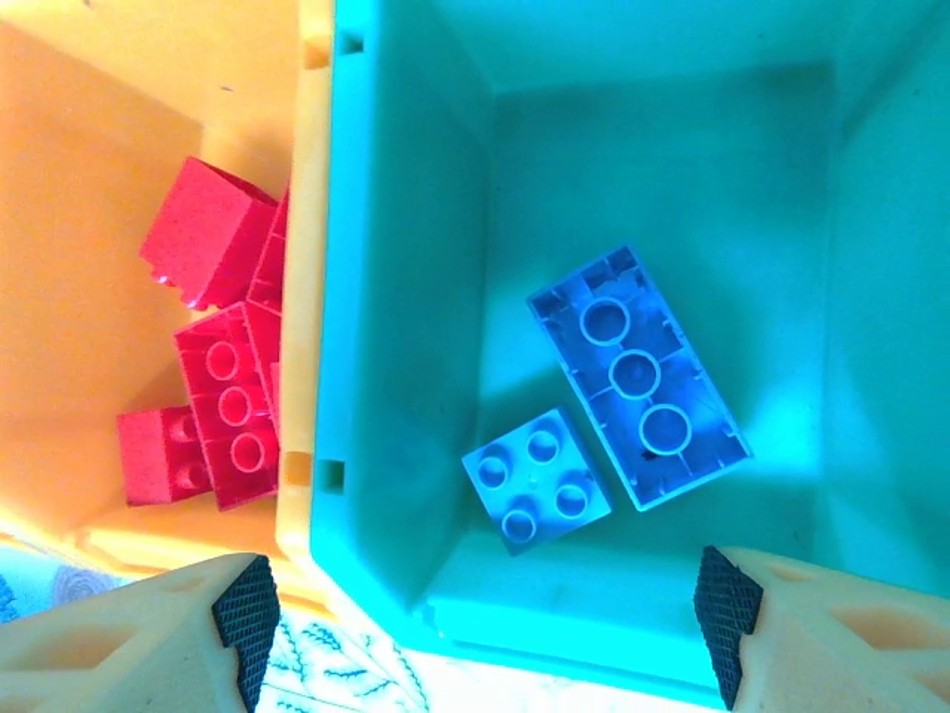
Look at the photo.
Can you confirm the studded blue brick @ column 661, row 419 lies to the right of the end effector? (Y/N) Y.
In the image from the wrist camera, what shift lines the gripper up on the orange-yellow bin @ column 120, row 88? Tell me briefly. Slide 120 millimeters to the left and 72 millimeters up.
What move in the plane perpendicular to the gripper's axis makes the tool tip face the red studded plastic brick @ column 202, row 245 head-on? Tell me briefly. Just 90 millimeters to the left and 25 millimeters up.
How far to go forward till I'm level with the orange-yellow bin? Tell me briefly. 143 millimeters more.
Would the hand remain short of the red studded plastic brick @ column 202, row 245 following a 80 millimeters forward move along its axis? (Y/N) Y.
